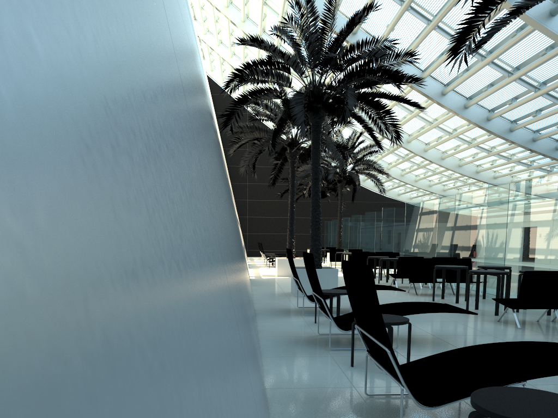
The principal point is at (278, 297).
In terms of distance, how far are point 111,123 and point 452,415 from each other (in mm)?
3590

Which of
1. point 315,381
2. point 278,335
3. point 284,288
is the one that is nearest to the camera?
point 315,381

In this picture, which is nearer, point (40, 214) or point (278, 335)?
point (40, 214)

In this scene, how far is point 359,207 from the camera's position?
36016 millimetres

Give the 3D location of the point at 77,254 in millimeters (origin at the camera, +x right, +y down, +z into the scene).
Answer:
(-133, -28, 314)

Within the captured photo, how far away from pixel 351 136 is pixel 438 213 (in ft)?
32.9

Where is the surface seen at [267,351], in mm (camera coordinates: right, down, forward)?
(-137, 641, 5571)

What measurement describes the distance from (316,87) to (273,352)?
7.86 m

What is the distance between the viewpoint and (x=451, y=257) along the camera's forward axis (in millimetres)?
12950

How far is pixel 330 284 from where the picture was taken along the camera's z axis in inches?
433

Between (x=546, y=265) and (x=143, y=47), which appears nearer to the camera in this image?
(x=143, y=47)

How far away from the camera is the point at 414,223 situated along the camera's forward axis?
1669 cm

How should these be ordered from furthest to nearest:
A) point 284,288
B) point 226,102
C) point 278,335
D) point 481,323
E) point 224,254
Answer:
point 226,102 → point 284,288 → point 481,323 → point 278,335 → point 224,254

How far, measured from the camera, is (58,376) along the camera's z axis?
0.25m

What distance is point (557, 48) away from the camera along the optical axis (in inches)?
474

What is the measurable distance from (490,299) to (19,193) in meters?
11.6

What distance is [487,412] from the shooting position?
2252mm

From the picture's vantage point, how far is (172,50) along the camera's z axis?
5.79 ft

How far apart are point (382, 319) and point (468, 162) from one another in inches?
871

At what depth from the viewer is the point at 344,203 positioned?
33.1m

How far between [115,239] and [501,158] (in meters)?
23.2

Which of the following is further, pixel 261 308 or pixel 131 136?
pixel 261 308

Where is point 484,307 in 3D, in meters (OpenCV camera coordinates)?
(4.08, 0.21, 9.44)
